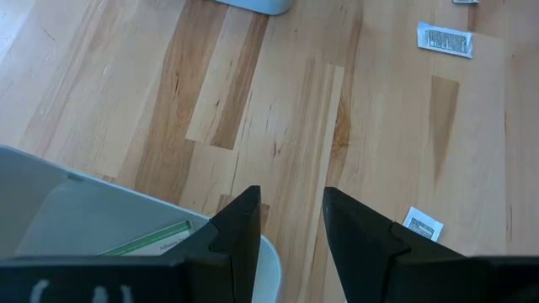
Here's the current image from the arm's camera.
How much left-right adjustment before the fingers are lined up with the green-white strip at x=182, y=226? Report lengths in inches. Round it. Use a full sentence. For the fingers to line up with the green-white strip at x=182, y=226, the hand should shift 3in left.
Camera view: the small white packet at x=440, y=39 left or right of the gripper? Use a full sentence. The small white packet at x=440, y=39 lies to the gripper's right.
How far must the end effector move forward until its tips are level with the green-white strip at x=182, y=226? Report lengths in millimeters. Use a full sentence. Looking down the gripper's axis, the fingertips are behind the green-white strip at x=182, y=226 by 91mm.
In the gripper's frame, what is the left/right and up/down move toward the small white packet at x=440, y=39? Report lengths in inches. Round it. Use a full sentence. Aligning the claw with the small white packet at x=440, y=39 in the end effector's frame takes 7in right and 3in up.
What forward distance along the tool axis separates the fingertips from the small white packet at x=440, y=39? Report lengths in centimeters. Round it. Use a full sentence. The along-axis distance from the fingertips to the small white packet at x=440, y=39 works out to 23cm.
